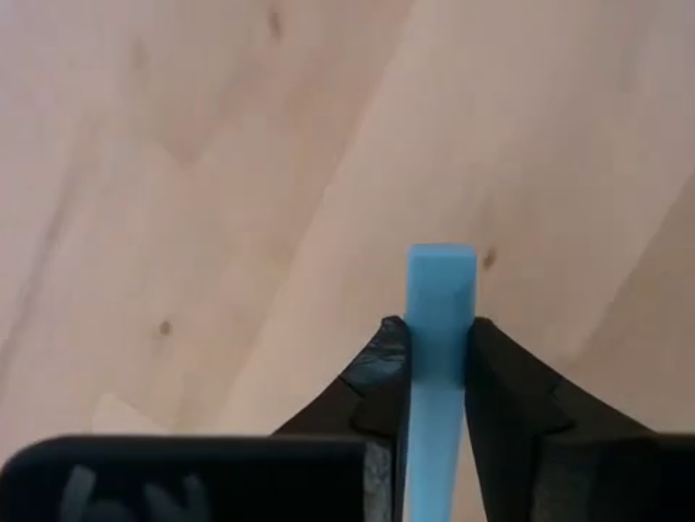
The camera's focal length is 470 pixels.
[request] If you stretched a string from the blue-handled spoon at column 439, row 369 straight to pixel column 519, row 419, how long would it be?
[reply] 3.3 cm
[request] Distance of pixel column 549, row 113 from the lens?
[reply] 13.3 cm
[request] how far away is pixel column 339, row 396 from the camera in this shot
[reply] 6.9 cm
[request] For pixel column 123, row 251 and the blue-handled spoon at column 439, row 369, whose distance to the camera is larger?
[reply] Pixel column 123, row 251
